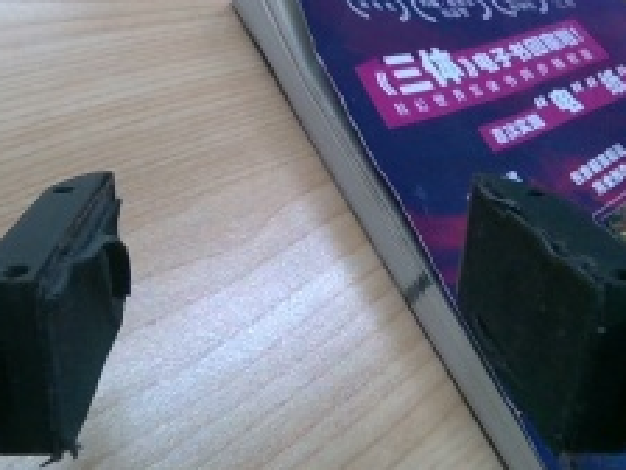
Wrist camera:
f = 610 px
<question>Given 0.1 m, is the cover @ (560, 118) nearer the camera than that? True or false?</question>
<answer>False</answer>
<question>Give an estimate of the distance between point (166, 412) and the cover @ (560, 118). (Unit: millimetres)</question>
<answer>168</answer>
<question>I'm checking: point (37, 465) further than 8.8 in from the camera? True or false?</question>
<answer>False</answer>
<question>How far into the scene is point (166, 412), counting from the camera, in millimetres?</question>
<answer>134</answer>
